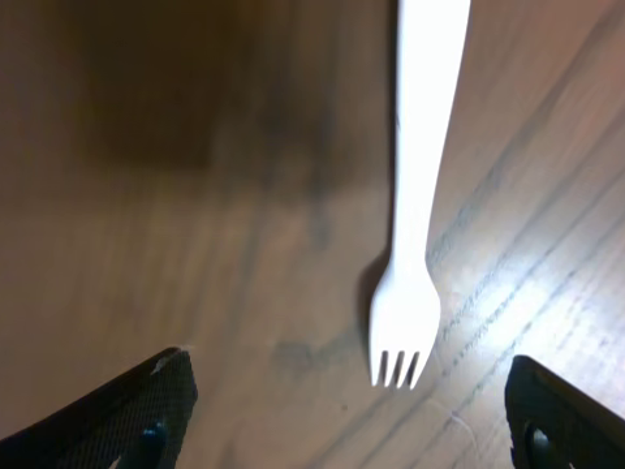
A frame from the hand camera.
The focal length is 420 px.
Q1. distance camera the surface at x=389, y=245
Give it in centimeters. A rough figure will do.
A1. Approx. 16 cm

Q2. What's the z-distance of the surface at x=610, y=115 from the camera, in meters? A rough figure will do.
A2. Approx. 0.14 m

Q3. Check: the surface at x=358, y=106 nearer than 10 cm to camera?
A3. No

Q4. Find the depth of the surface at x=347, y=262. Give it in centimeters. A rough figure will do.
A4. Approx. 16 cm

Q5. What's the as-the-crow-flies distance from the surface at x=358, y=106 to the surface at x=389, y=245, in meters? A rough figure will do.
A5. Approx. 0.05 m

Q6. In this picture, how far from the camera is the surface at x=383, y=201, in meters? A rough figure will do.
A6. Approx. 0.15 m

